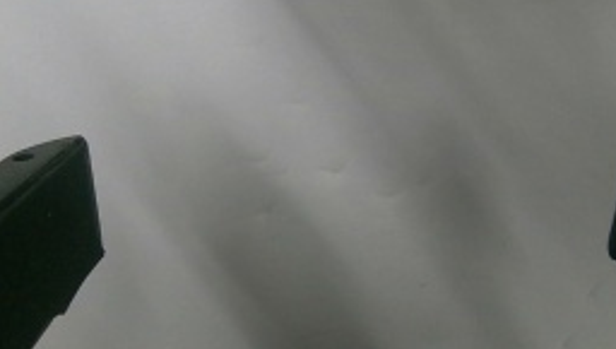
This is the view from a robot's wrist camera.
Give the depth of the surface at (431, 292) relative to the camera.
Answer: 13.3 cm.
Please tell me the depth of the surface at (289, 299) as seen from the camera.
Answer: 13.4 cm.
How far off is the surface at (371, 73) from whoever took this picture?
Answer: 12.5 cm.
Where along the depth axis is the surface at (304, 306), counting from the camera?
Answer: 13.4 cm.
